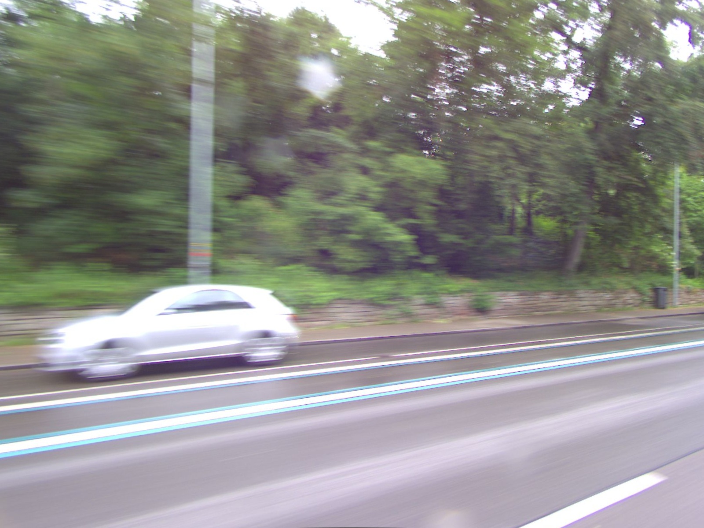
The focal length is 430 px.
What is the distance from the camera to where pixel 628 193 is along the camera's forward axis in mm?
23735

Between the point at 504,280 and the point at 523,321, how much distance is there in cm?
310

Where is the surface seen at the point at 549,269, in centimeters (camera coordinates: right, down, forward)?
(977, 24, 2139)

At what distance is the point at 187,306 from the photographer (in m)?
7.30

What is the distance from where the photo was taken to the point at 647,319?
15.7 meters

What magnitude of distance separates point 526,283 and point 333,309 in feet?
29.8

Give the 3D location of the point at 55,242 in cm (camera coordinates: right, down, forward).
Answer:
(-851, -59, 1249)

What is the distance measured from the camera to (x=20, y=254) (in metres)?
11.6

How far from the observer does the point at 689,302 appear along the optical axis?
74.6ft

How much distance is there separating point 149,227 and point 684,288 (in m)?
27.1

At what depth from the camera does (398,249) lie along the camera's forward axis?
54.9 feet

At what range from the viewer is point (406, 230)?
15682mm

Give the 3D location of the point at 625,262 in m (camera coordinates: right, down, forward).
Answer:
(16.99, -0.07, 26.77)

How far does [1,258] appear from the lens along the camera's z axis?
10.3 metres

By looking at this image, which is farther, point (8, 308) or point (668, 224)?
point (668, 224)

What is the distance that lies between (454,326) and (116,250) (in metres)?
10.3

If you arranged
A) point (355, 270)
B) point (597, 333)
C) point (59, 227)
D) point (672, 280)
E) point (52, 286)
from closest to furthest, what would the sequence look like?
point (52, 286), point (59, 227), point (597, 333), point (355, 270), point (672, 280)

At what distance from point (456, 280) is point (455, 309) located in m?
1.42

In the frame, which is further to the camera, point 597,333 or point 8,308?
point 597,333

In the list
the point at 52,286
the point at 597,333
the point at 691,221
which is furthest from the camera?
the point at 691,221

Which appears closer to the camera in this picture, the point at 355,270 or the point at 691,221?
the point at 355,270

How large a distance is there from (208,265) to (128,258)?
2784mm

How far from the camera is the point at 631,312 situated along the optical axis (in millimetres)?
17396
